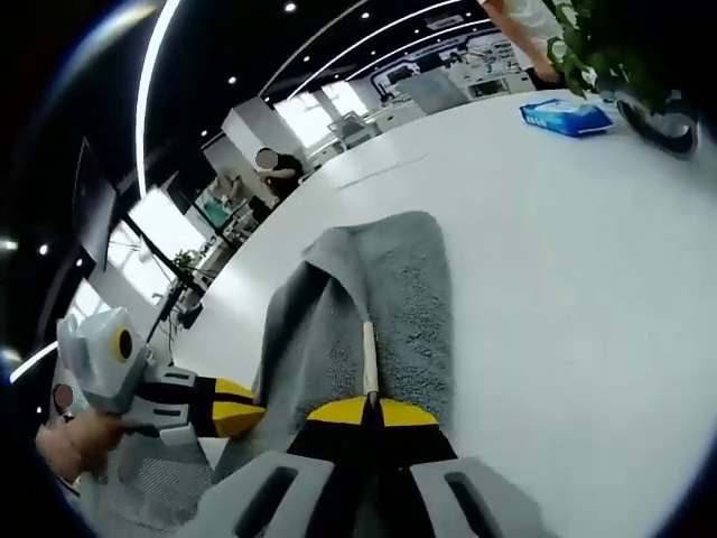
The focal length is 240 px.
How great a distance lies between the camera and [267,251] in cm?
51.8

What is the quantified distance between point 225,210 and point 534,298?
2015 mm

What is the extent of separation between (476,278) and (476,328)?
42 mm

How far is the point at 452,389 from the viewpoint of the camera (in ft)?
0.370

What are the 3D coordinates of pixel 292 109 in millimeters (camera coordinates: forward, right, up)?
(3709, -1541, 3676)

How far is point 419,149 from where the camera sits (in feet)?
1.502

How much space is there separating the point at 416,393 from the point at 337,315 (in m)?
0.087

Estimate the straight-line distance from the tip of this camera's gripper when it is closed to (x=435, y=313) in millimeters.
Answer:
52

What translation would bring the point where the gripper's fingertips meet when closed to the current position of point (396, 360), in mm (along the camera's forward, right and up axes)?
(3, 5, 13)

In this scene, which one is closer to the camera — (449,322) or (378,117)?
(449,322)

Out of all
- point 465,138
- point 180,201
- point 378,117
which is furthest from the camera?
point 378,117

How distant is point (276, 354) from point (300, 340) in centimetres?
2.8

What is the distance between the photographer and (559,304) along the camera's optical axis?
10.6cm

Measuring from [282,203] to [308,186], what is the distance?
6.55 inches

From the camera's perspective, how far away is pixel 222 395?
0.161m

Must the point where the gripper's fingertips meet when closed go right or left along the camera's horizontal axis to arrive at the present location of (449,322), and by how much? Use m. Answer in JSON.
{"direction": "right", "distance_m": 0.040}

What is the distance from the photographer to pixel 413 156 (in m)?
0.438

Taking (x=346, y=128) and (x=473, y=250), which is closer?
(x=473, y=250)

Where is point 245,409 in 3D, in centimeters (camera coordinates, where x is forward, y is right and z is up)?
(15.4, -9.8, -9.9)

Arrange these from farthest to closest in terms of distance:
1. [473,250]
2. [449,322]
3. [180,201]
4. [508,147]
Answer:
[180,201] > [508,147] > [473,250] > [449,322]

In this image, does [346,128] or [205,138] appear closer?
[346,128]

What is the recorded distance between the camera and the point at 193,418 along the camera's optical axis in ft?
0.407

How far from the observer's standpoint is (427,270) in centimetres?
17.1

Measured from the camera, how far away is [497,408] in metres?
0.094

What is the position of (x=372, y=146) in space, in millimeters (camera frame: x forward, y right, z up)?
(820, 20, 556)

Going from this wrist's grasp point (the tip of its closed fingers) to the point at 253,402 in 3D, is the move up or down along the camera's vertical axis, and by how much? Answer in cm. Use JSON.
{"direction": "down", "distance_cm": 4.5}

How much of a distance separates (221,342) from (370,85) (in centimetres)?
657.2
